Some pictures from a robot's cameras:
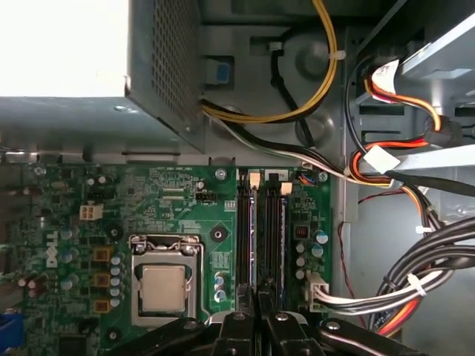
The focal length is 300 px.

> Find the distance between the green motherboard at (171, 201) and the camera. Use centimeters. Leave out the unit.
21
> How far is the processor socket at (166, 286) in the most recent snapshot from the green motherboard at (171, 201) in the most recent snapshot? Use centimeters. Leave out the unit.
6
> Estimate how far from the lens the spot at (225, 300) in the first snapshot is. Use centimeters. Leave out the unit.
21
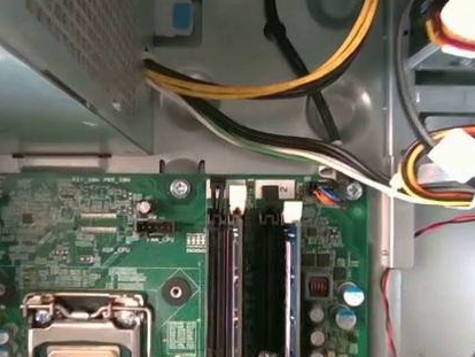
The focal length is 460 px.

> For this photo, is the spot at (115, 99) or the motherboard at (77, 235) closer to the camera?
spot at (115, 99)
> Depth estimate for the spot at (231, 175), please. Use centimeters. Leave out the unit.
19
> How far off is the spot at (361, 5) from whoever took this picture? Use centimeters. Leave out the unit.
21
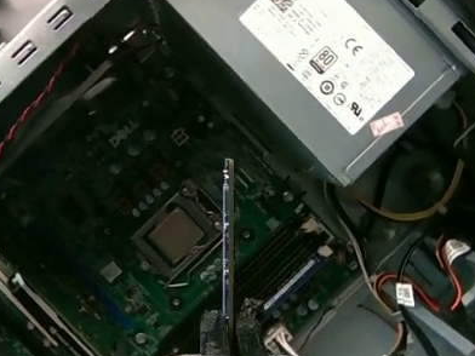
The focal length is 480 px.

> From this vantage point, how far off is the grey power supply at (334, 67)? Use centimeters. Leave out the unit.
23
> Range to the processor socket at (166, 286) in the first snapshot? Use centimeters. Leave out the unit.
21
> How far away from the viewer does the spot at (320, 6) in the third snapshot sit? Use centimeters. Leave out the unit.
23
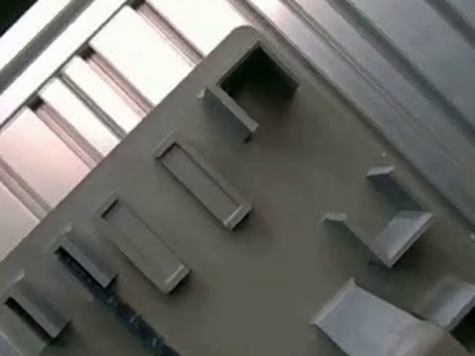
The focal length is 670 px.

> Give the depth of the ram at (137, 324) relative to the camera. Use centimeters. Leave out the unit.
34
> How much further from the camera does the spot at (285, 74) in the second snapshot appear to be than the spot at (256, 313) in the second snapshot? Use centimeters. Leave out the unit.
3
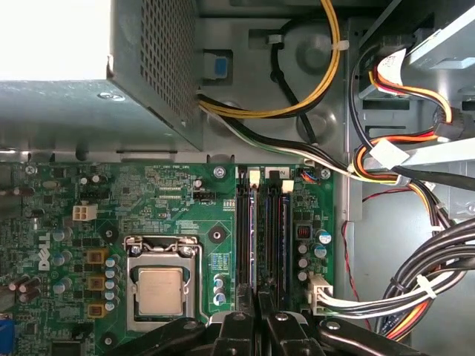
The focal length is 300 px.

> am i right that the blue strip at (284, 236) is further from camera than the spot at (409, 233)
No
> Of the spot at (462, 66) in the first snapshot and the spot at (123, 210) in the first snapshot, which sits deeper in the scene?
spot at (123, 210) in the first snapshot
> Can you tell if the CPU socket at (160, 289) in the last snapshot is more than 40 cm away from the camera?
No
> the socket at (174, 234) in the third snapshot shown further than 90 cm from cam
No
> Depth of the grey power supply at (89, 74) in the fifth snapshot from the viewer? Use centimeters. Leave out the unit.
6
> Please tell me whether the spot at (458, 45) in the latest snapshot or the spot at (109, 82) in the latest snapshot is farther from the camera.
spot at (458, 45) in the latest snapshot
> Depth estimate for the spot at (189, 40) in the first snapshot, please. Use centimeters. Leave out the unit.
15
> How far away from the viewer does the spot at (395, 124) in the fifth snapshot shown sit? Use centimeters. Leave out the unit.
21
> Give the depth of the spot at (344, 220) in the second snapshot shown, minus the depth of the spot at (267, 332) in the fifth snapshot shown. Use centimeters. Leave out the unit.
9
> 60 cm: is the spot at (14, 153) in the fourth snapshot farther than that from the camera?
No
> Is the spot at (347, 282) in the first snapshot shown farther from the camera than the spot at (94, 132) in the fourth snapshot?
No
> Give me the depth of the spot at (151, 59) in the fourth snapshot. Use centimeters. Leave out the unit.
37
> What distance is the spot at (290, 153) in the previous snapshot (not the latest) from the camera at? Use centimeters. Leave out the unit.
36
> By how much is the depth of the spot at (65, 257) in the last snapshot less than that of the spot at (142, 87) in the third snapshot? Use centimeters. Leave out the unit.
16
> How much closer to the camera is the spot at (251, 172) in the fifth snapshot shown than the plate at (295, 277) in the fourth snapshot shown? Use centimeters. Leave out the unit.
18
